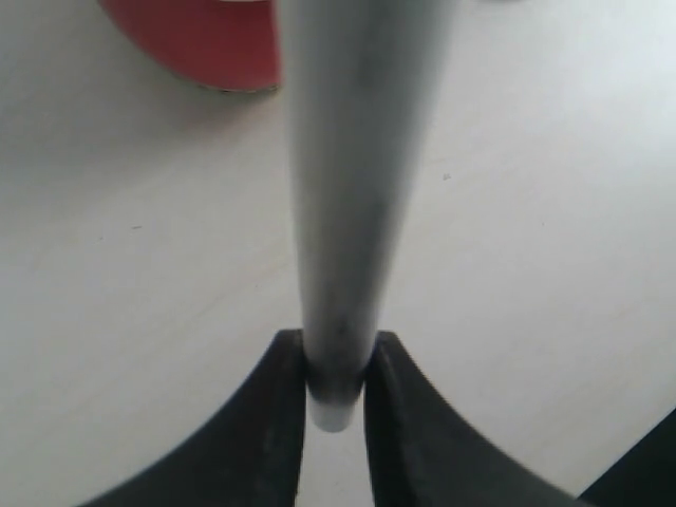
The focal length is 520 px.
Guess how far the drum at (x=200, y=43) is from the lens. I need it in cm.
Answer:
Around 22.0 cm.
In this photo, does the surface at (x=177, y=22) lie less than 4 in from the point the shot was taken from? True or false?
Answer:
false
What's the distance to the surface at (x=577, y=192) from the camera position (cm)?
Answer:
That's 31.3 cm.
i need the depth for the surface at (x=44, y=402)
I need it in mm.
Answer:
Around 256 mm.
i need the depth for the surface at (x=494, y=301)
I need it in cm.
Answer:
I'd estimate 29.7 cm.
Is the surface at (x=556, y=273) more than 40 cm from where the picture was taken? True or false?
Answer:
false
